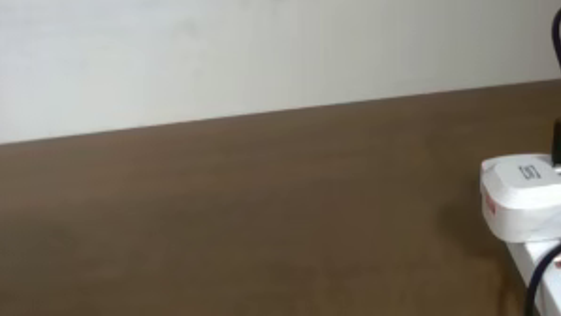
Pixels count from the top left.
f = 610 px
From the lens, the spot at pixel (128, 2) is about 57.9cm away.
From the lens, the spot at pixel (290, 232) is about 43.6cm away.
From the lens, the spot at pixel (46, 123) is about 63.9cm away.
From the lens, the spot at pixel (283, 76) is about 61.1cm away.
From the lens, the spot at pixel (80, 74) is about 61.2cm away.
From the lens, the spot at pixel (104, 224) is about 47.8cm away.
